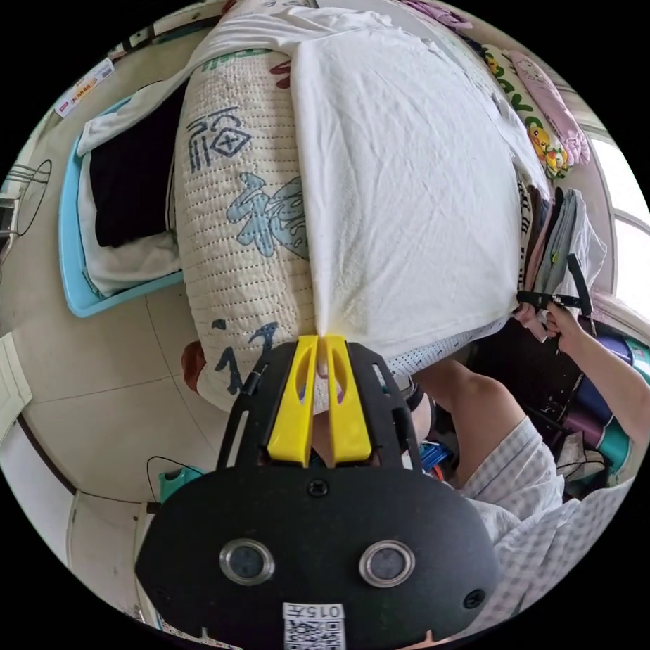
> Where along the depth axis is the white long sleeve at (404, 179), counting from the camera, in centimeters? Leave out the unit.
17.5
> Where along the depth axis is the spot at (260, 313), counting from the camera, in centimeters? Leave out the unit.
16.8
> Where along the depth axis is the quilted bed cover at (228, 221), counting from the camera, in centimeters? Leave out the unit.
14.5
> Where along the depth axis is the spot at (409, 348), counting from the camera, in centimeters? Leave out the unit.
23.2
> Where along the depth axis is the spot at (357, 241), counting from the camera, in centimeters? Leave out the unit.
17.4
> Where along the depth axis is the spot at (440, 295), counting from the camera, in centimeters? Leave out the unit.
22.7
